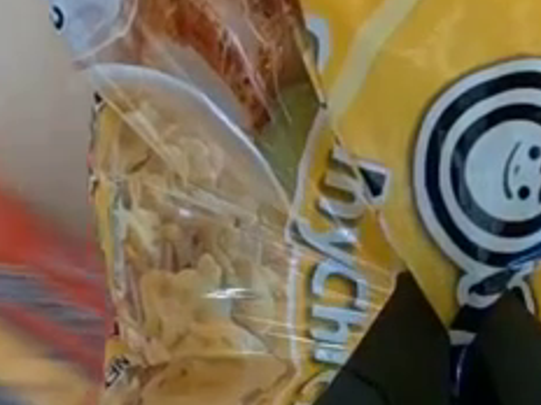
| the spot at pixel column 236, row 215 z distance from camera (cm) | 12.1 |
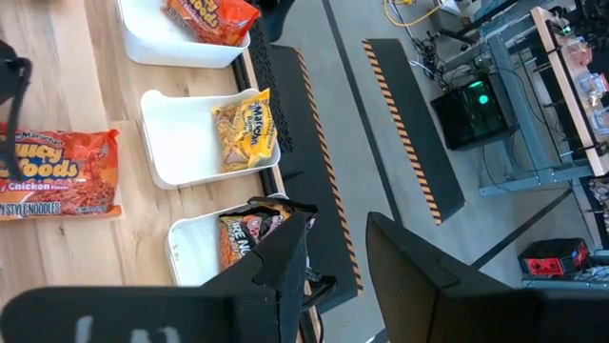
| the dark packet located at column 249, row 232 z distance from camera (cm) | 44.5 |
